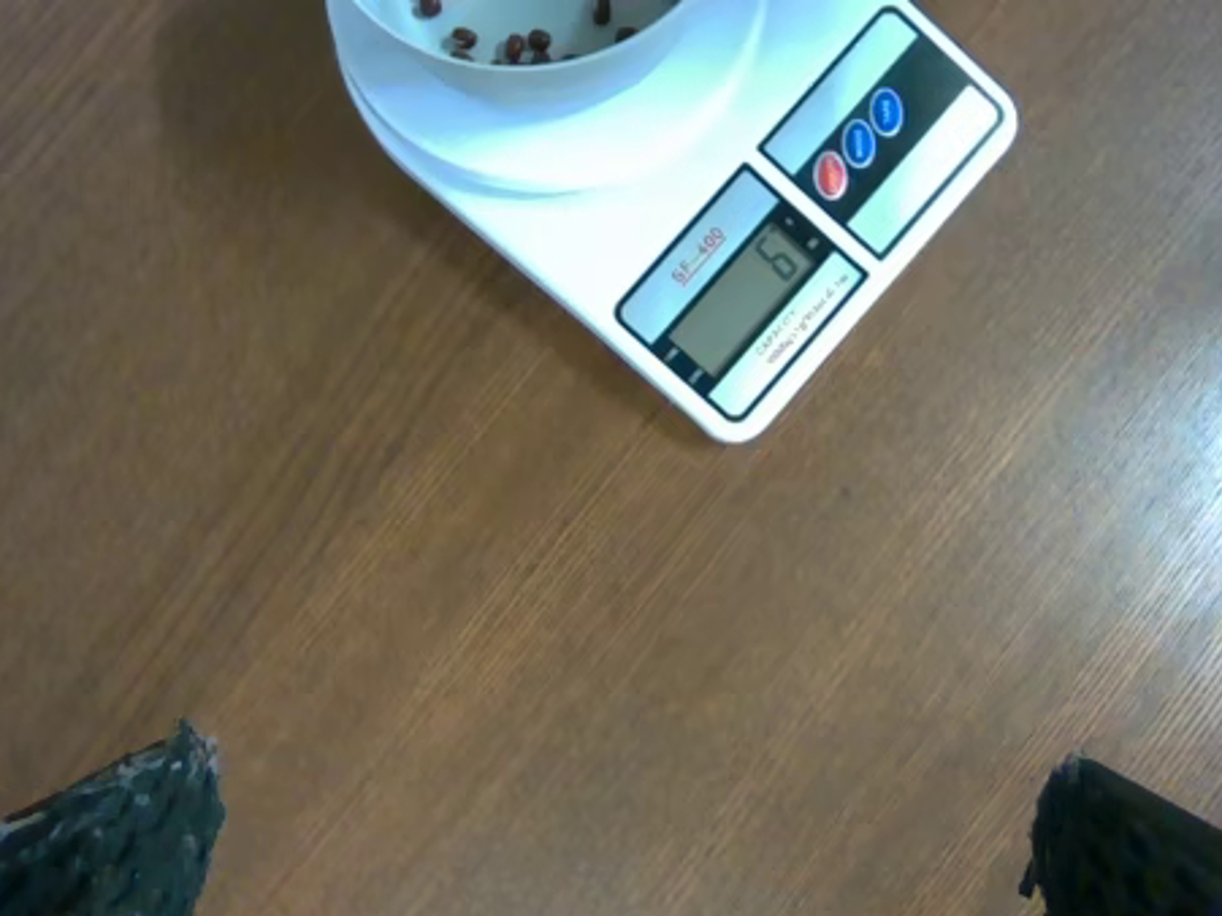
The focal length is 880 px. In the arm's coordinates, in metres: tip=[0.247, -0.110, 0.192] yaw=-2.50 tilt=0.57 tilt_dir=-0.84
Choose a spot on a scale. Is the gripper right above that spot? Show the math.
Scale: at (713, 207)
Where the gripper would land: (670, 655)
Error right in the picture ~ 0.013 m
Error up in the picture ~ 0.146 m
Picture right, in the arm's axes = (cos(yaw), sin(yaw)) = (cos(-2.50), sin(-2.50)) = (-0.801, -0.598)
Picture up, in the arm's axes = (-sin(yaw), cos(yaw)) = (0.598, -0.801)
Move = error right * picture right + error up * picture up = 0.013 * (-0.801, -0.598) + 0.146 * (0.598, -0.801) = (0.077, -0.125) m
New position = tip + move = (0.247, -0.110) + (0.077, -0.125) = (0.324, -0.235) m
Distance to move = sqrt(0.077**2 + (-0.125)**2) = 0.147 m
Lined up (within 0.02 m)? 0.147 >= 0.02, so no
